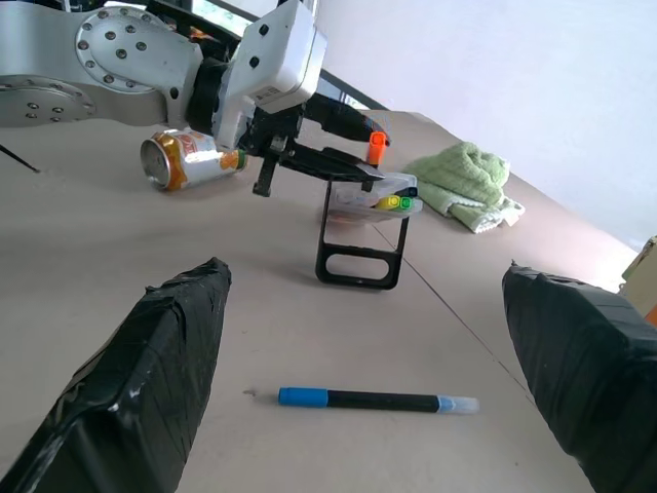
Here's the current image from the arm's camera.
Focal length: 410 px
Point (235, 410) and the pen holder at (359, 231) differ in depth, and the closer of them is point (235, 410).
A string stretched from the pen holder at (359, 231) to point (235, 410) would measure 24 centimetres.
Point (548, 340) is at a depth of 8 centimetres.
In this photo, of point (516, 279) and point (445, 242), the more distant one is point (445, 242).
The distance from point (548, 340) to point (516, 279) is 2 centimetres.
